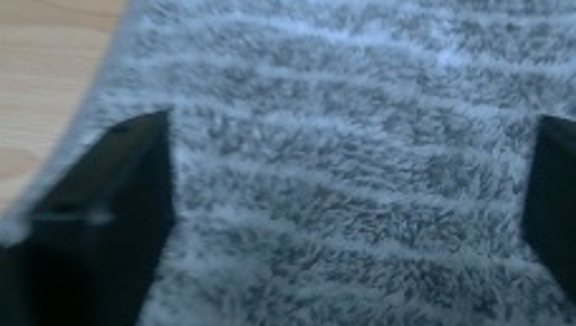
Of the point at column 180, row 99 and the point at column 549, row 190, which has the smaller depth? The point at column 549, row 190
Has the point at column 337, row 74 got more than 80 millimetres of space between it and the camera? Yes
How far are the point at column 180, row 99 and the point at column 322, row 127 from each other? Approx. 36 millimetres
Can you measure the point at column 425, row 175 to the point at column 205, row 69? Approx. 60 millimetres
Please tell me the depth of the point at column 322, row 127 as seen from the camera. Approx. 131 millimetres
